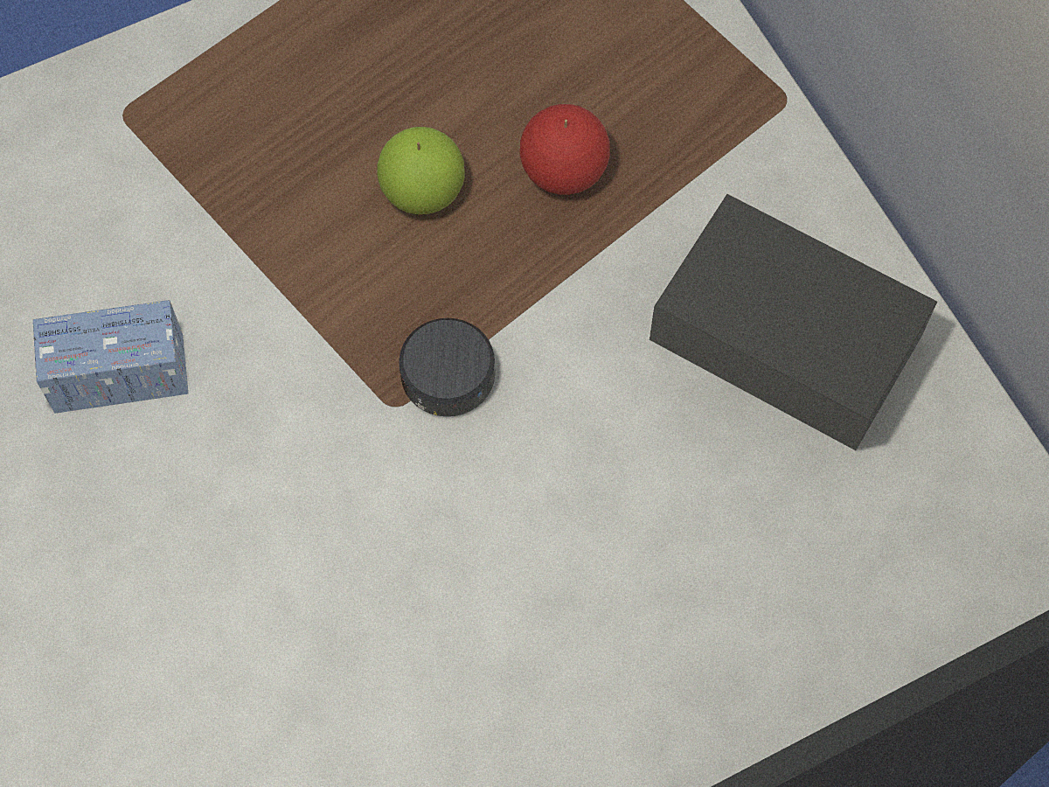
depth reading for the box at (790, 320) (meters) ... 1.61
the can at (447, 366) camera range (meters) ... 1.63
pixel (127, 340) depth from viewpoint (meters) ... 1.60
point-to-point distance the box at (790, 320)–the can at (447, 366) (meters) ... 0.30
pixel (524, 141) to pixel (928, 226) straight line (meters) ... 0.53
